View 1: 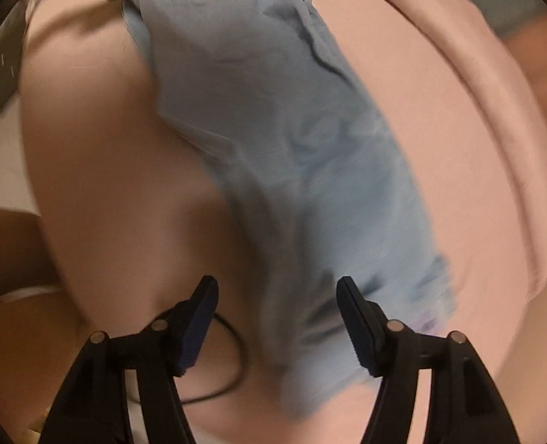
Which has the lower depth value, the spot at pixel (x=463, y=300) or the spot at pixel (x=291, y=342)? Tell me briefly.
That's the spot at pixel (x=291, y=342).
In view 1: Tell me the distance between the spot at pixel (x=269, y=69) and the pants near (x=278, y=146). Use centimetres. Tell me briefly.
The distance is about 8.3 centimeters.
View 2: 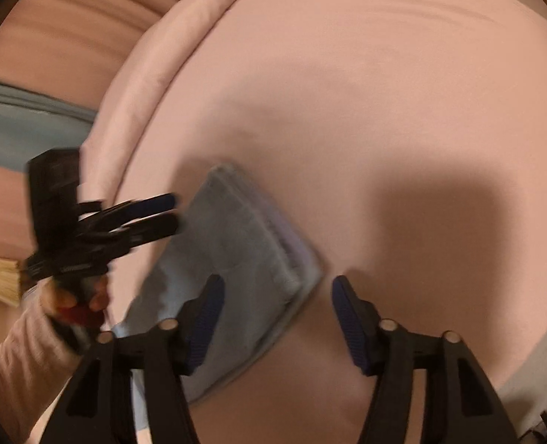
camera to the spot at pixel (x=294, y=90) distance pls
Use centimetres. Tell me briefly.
The camera is 19.4 centimeters from the spot at pixel (x=294, y=90).
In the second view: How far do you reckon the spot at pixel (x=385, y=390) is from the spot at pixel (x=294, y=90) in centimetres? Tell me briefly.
Close to 22.9 centimeters.
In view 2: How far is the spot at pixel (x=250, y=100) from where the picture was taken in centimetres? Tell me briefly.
22.7 centimeters, roughly.
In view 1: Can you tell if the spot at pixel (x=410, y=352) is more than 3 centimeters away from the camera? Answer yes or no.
Yes
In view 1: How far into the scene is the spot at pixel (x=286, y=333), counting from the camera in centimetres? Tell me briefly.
15.9 centimeters from the camera.
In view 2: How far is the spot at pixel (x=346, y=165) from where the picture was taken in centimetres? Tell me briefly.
It's roughly 15.4 centimeters from the lens.
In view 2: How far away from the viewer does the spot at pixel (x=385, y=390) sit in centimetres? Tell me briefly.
It's roughly 4.6 centimeters from the lens.
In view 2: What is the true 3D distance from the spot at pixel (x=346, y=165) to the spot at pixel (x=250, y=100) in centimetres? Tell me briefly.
roughly 14.2 centimeters
